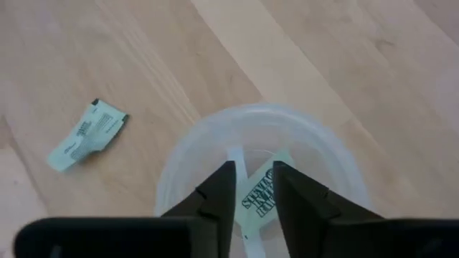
Can you estimate how long the pale green packet at (102, 120) is?
Roughly 2.4 in
Range to the pale green packet at (102, 120)?
Roughly 7.2 in
